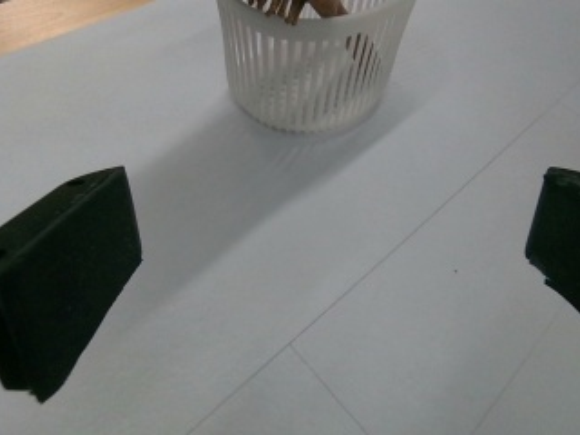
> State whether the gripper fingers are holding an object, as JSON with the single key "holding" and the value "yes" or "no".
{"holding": "no"}
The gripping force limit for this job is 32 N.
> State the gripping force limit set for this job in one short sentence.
The gripping force limit is 32 N.
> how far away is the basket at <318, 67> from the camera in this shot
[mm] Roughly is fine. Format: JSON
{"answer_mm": 227}
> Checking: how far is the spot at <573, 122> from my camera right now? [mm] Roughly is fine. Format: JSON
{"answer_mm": 311}
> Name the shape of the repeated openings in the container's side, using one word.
Slots
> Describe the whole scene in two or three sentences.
A white plastic basket with slotted sides stands on a pale surface crossed by thin straight lines, with some brown items inside it. Two dark gripper fingers reach in from the left and right edges. A soft shadow stretches from the basket toward the lower left.
